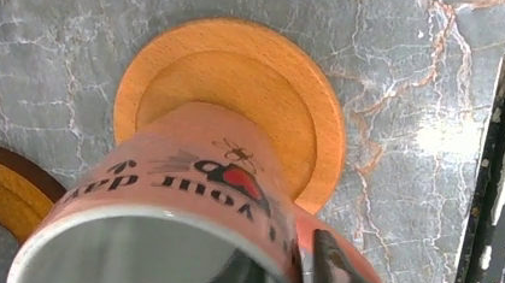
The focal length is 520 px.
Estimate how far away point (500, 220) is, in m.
0.202
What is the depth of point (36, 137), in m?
0.216
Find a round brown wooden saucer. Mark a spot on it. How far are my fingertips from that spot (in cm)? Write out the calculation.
Where the fingertips would meet: at (288, 237), depth ≈ 14.9 cm
Round brown wooden saucer: at (217, 62), depth ≈ 18.7 cm
Ahead = object depth − fingertip depth = 18.7 − 14.9 = 3.8 cm
Right of the fingertips ≈ -2.6 cm
Down from the fingertips ≈ -5.8 cm
Straight-line distance = √(ahead² + right² + down²) = √(3.8² + (-2.6)² + (-5.8)²) = 7.4 cm
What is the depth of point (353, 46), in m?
0.183
